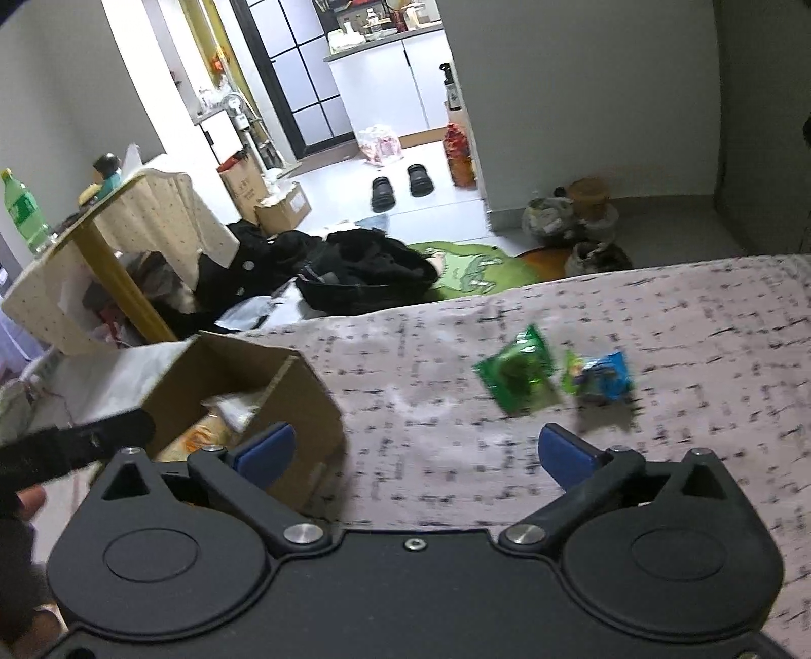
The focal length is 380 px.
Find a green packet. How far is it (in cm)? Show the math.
Position in the image: (516, 374)
Opposite edges: (490, 394), (550, 351)
Size in pixels = sqrt((550 - 490)**2 + (394 - 351)**2) = 74 px
True size ~ 5.9 cm
Distance from the camera = focal length * true size / size in pixels = 380 * 5.9 / 74 = 30.3 cm
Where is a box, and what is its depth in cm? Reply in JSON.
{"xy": [243, 179], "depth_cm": 163.1}
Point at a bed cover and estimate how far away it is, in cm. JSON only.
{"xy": [713, 339], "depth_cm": 25.2}
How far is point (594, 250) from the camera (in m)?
0.956
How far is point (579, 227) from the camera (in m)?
1.076
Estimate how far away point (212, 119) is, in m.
2.039
